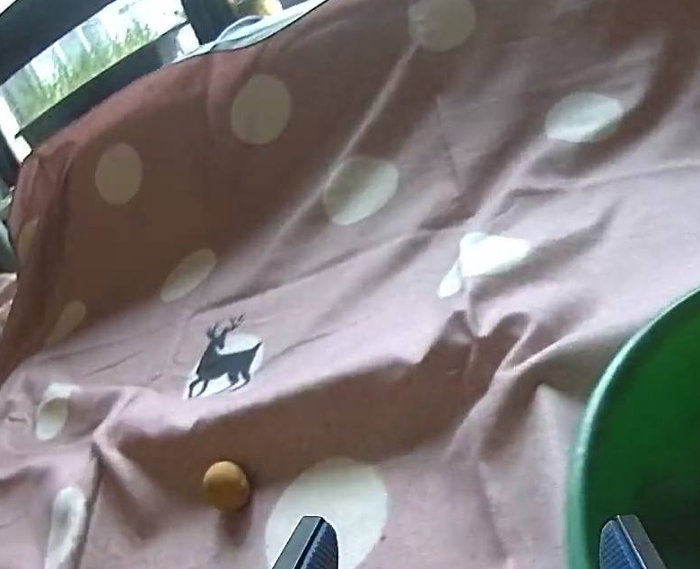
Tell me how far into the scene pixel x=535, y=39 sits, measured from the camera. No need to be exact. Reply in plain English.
Estimated at 46cm.
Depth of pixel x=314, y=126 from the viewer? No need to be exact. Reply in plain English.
The camera is 53cm from pixel x=314, y=126.
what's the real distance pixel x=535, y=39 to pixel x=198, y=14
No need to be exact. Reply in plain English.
86cm or so.
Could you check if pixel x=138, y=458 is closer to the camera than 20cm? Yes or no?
No.
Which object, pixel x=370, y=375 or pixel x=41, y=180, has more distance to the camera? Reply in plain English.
Probably pixel x=41, y=180.
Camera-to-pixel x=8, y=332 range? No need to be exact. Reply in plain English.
Its depth is about 61cm.
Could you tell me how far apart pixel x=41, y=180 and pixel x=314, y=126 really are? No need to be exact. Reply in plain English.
Roughly 35cm.
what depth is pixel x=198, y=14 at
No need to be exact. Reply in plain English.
About 106cm.
